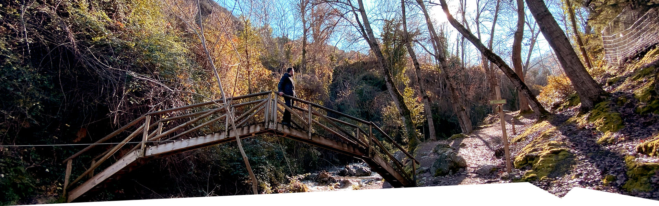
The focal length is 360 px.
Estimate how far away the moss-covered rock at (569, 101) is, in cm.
558.2
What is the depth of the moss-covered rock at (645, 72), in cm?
441.4
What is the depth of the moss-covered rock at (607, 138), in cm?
363.5
